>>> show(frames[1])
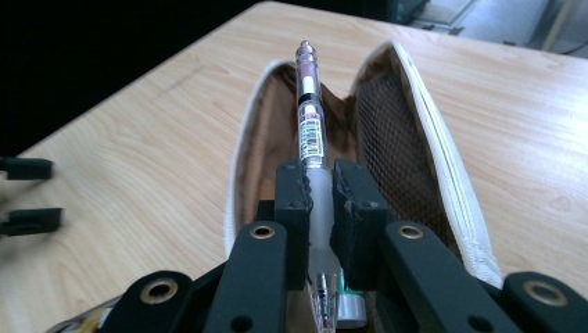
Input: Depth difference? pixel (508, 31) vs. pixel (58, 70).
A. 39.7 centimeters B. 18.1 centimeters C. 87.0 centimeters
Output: C
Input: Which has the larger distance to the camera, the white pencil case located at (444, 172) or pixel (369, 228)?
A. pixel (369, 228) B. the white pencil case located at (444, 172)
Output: B
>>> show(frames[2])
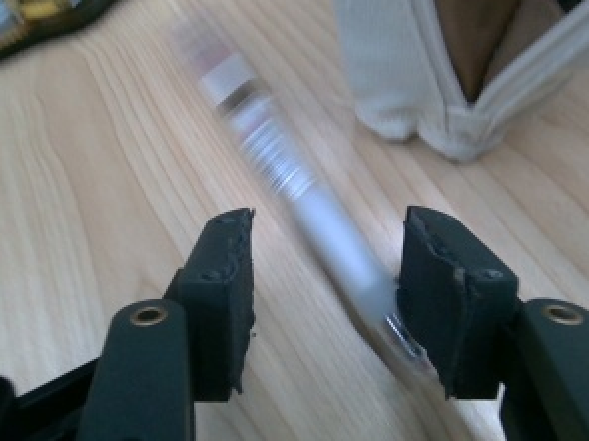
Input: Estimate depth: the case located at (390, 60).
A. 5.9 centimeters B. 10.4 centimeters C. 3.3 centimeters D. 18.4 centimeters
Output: B
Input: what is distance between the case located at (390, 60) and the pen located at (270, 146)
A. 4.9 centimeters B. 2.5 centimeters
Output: A
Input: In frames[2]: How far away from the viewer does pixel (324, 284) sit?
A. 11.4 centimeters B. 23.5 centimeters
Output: A
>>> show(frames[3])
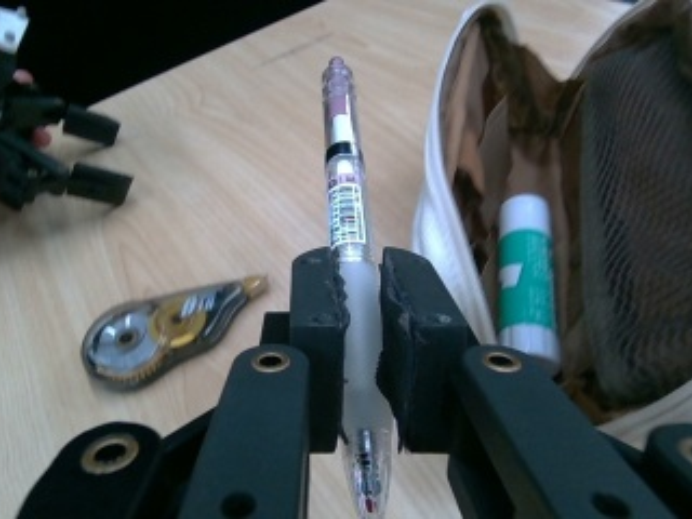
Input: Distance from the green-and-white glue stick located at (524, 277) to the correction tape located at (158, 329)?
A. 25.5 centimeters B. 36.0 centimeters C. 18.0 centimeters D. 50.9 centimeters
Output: C
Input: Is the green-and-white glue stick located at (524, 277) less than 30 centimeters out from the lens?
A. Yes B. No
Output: A
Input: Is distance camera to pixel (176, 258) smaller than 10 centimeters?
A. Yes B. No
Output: B
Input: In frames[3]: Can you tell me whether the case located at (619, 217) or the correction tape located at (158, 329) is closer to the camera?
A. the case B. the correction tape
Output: A
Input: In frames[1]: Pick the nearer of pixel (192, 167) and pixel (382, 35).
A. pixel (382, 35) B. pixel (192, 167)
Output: B
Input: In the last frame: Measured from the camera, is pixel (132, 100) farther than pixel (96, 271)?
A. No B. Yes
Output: B
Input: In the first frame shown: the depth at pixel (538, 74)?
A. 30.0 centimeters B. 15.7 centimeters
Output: A
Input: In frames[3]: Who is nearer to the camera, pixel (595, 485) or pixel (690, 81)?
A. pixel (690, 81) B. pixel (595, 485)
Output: B
